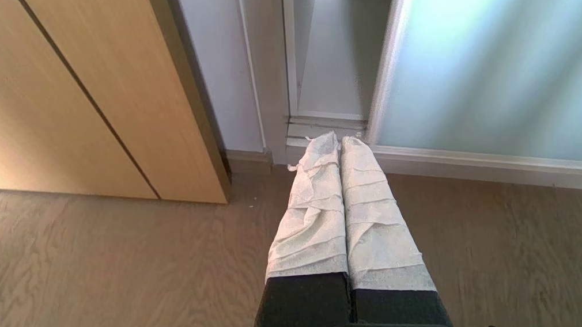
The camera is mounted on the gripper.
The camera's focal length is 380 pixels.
Depth reading at the spot at x=539, y=230?
Approximately 80.1 cm.
whats closer to the camera the spot at x=483, y=82 or the floor at x=103, y=263
The spot at x=483, y=82.
If I'm looking through this camera, how far away is the spot at x=420, y=193?
Approximately 86.2 cm.
Is the spot at x=511, y=84 more in the foreground than the spot at x=415, y=116? (yes/no)
Yes.
Can you tell how far the spot at x=478, y=261 is from the camera?
Approximately 77.0 cm.
For the log: distance between the floor at x=103, y=263 and the spot at x=420, y=193?
Approximately 71.3 cm.
How far away does the spot at x=151, y=242 sit from the point where this was shot?
Approximately 81.9 cm.
